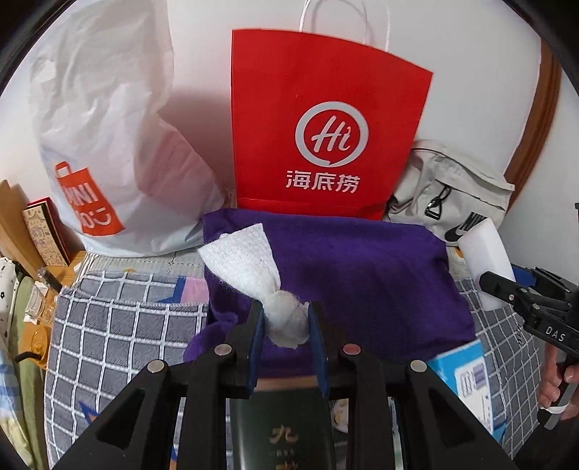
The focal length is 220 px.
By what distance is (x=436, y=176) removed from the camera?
0.283 m

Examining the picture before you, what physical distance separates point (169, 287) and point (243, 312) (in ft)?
0.358

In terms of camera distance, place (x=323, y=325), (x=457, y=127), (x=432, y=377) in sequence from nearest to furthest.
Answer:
1. (x=432, y=377)
2. (x=323, y=325)
3. (x=457, y=127)

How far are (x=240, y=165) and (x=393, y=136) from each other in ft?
0.634

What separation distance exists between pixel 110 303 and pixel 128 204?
5.71 inches

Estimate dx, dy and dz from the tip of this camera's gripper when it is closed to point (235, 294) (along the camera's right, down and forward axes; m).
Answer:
(-0.055, 0.012, 0.105)

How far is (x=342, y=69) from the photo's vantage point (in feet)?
0.537

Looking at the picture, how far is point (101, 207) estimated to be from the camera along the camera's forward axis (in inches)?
6.52

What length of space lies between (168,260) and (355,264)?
26.2 cm

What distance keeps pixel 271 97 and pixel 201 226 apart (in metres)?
0.177

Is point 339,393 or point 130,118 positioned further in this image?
point 130,118

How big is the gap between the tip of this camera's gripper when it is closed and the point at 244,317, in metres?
0.105

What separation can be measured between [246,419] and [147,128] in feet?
0.816

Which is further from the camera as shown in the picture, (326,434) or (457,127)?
(457,127)

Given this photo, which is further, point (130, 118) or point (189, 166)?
point (189, 166)

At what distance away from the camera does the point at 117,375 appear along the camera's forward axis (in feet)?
0.560

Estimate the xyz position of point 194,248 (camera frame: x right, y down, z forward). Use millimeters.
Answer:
(-129, -4, 298)

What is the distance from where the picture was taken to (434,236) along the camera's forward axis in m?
0.313

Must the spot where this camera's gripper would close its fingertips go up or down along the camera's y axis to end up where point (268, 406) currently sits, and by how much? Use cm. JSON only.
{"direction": "down", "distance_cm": 8.2}

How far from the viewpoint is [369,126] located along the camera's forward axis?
214 millimetres

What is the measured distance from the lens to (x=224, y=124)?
293mm

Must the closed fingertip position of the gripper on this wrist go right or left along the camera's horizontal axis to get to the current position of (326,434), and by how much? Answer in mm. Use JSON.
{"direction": "right", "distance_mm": 32}

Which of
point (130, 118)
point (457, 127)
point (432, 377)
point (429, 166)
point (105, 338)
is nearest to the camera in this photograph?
point (432, 377)

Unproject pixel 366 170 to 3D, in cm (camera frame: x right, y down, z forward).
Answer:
(10.4, -10.5, 26.1)

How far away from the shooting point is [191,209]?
0.249m

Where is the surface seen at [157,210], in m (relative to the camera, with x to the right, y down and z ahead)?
(-0.136, -0.043, 0.205)

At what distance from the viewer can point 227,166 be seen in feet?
1.018
